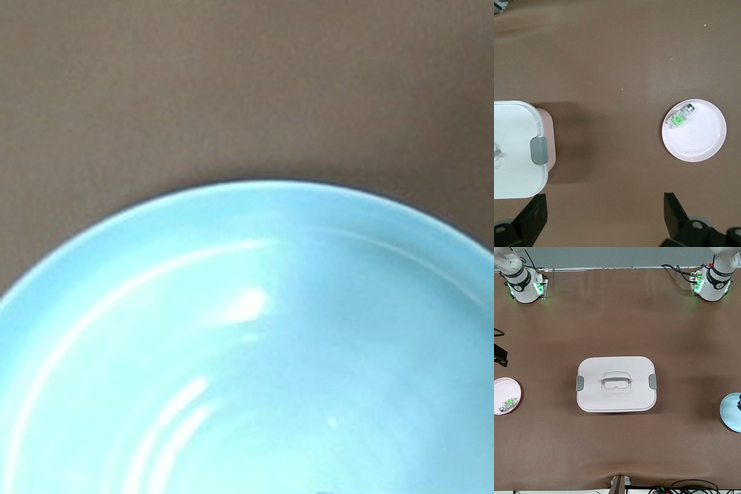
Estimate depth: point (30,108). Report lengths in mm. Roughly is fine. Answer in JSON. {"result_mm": 255}
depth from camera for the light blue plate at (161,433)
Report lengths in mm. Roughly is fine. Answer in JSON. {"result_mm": 247}
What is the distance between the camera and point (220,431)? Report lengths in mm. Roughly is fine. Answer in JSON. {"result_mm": 245}
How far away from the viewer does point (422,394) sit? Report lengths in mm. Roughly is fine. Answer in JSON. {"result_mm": 237}
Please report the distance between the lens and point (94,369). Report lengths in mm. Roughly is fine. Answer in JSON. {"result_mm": 247}
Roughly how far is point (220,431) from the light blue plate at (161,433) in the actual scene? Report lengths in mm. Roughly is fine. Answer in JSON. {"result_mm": 16}
